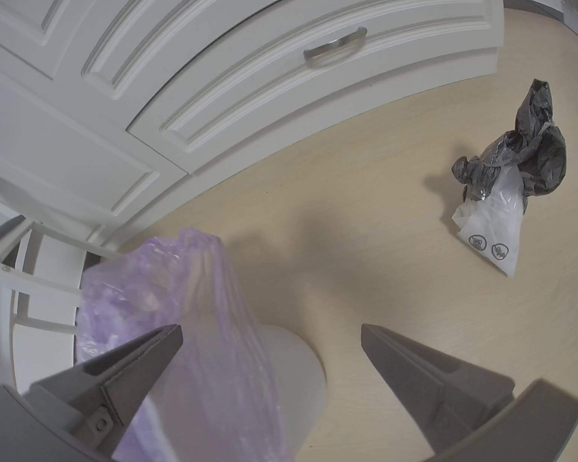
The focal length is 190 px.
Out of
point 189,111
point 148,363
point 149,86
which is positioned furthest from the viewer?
point 189,111

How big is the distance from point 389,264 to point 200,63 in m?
0.413

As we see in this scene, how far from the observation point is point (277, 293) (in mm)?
318

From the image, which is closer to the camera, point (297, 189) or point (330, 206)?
point (330, 206)

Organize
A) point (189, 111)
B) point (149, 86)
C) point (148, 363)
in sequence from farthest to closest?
point (189, 111)
point (149, 86)
point (148, 363)

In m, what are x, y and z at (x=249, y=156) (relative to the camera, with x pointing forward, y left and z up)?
(0.432, 0.089, 0.175)

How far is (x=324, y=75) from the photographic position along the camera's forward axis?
28.1cm

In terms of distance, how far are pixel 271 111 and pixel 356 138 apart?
17.3 cm

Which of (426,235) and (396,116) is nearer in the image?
(426,235)

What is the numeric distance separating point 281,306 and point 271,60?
39.8cm

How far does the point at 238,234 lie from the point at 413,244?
0.321m

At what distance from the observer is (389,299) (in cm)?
24.4

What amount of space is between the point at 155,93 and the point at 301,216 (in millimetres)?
340

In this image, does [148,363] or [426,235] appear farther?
[426,235]

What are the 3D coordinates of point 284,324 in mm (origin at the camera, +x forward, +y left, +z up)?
(292, 5, -149)

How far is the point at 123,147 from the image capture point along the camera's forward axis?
310mm

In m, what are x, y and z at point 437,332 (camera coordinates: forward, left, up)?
(0.199, -0.191, -0.126)

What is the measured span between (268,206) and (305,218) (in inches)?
3.51

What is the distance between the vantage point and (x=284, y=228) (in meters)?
0.358

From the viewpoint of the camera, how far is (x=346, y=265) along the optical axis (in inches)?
11.28

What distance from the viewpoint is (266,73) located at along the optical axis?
10.42 inches

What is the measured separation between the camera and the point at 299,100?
31.9cm

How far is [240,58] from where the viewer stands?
0.234 meters
